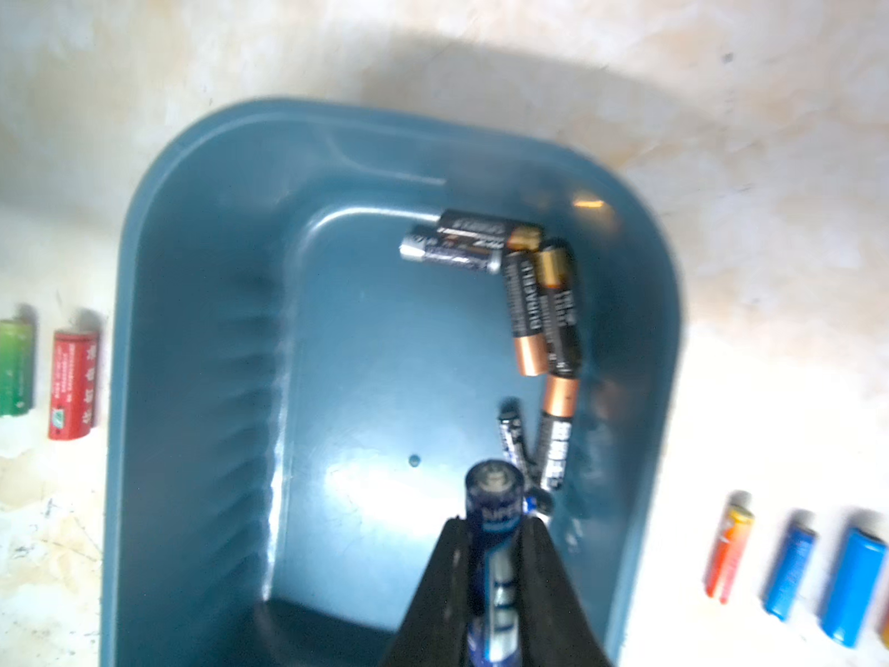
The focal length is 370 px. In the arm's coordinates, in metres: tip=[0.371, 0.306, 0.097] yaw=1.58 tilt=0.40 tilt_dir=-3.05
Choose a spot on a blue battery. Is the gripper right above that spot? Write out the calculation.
Blue battery: at (492, 499)
Where the gripper would land: (479, 541)
Error right in the image ≈ 0.003 m
Error up in the image ≈ 0.019 m
Image right, in the arm's axes = (cos(yaw), sin(yaw)) = (cos(1.58), sin(1.58)) = (-0.009, 1.000)
Image up, in the arm's axes = (-sin(yaw), cos(yaw)) = (-1.000, -0.009)
Move = error right × image right + error up × image up = 0.003 × (-0.009, 1.000) + 0.019 × (-1.000, -0.009) = (-0.019, 0.003) m
Target = tip + move = (0.371, 0.306) + (-0.019, 0.003) = (0.352, 0.309) m
Distance to move = √((-0.019)² + 0.003²) = 0.019 m
Lined up (within 0.02 m)? 0.019 < 0.02, so yes
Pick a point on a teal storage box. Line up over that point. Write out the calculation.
Teal storage box: at (194, 358)
Where the gripper would land: (479, 541)
Error right in the image ≈ -0.102 m
Error up in the image ≈ 0.037 m
Image right, in the arm's axes = (cos(yaw), sin(yaw)) = (cos(1.58), sin(1.58)) = (-0.009, 1.000)
Image up, in the arm's axes = (-sin(yaw), cos(yaw)) = (-1.000, -0.009)
Move = error right × image right + error up × image up = -0.102 × (-0.009, 1.000) + 0.037 × (-1.000, -0.009) = (-0.036, -0.102) m
Target = tip + move = (0.371, 0.306) + (-0.036, -0.102) = (0.335, 0.204) m
Distance to move = √((-0.036)² + (-0.102)²) = 0.108 m
Lined up to begin with (within 0.02 m)? 0.108 ≥ 0.02, so no
